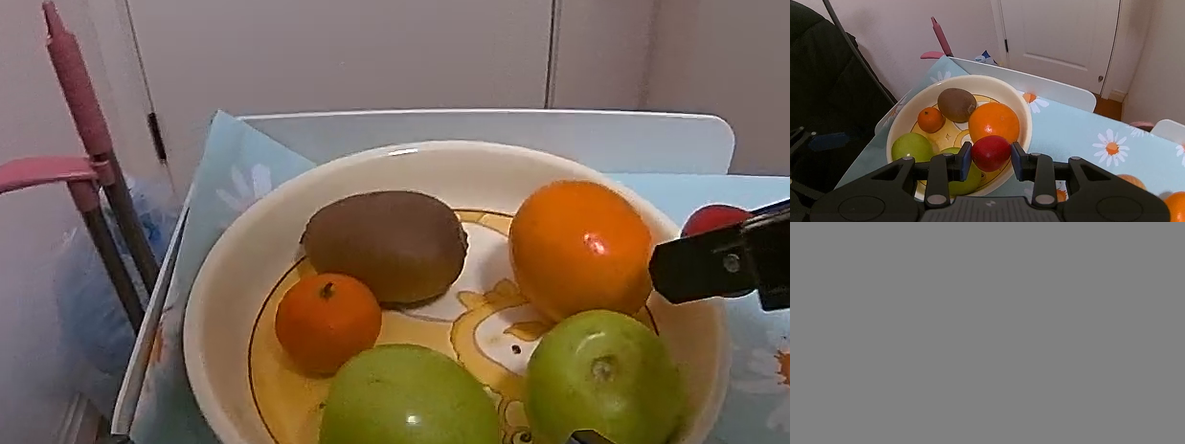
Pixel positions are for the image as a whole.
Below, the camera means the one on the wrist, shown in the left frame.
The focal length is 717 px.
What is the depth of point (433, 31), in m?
1.20
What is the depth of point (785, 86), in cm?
72.3
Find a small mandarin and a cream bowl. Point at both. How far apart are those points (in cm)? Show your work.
Small mandarin: at (327, 324), depth ≈ 25.5 cm
Cream bowl: at (218, 307), depth ≈ 26.9 cm
Gap in the image plane ≈ 4.3 cm
Depth gap = 26.9 − 25.5 = 1.4 cm
Straight-line distance = √(gap in the image plane² + depth gap²) = √(4.3² + 1.4²) = 4.5 cm
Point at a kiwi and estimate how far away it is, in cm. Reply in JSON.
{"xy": [385, 245], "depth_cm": 27.7}
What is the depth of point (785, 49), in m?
0.71
